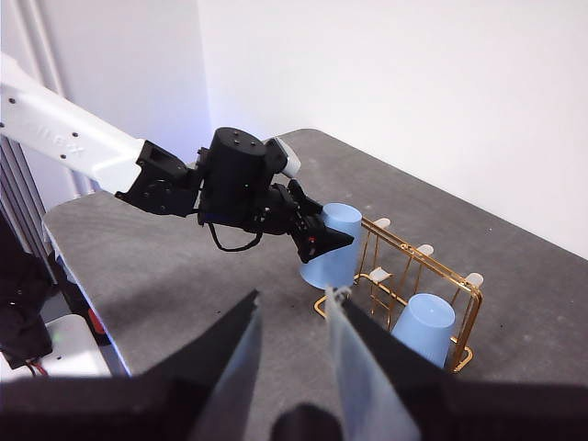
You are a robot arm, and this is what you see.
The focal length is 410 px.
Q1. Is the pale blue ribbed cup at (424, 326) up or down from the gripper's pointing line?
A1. Down.

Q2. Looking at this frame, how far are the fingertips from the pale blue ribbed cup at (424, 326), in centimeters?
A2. ~39.7 cm.

